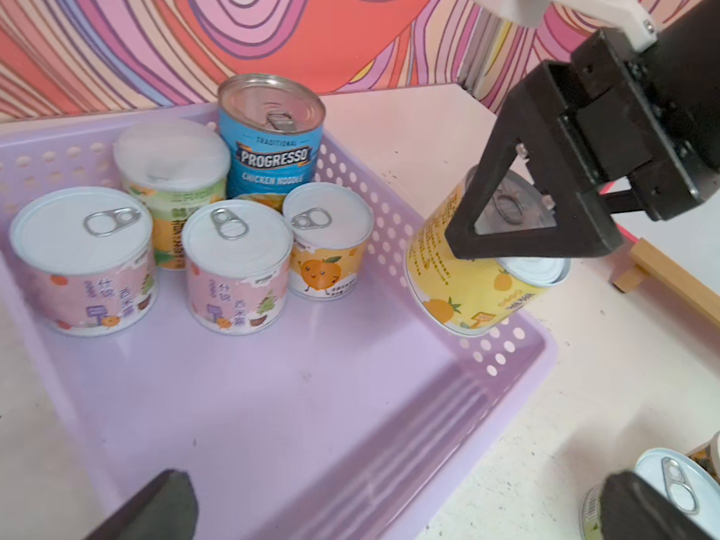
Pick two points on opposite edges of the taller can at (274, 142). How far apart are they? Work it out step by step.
True size ~ 7.4 cm
Edge pixels: (220, 134), (318, 149)
Apparent size = sqrt((318 - 220)**2 + (149 - 134)**2) = 99 px
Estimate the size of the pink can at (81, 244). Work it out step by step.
True size ~ 9.3 cm
Edge pixels: (78, 187), (88, 335)
Apparent size = sqrt((88 - 78)**2 + (335 - 187)**2) = 148 px
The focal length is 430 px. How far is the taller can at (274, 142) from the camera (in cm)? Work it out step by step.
Depth = focal length * true size / apparent size = 430 * 7.4 / 99 = 32.1 cm
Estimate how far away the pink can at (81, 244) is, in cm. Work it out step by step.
Depth = focal length * true size / apparent size = 430 * 9.3 / 148 = 27.0 cm
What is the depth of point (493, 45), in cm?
80.0
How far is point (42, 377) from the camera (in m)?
0.19
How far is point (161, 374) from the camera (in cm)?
28.8
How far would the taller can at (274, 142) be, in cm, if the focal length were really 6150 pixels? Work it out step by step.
Depth = focal length * true size / apparent size = 6150 * 7.4 / 99 = 459.7 cm
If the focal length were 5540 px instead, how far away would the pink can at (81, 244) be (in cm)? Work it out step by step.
Depth = focal length * true size / apparent size = 5540 * 9.3 / 148 = 348.1 cm
